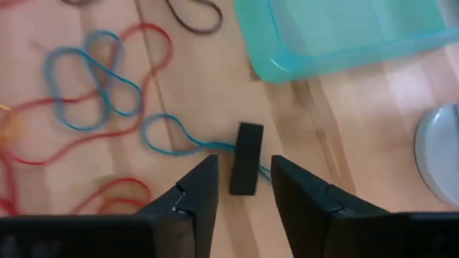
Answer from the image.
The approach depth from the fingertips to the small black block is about 63 mm.
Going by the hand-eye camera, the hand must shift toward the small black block down.
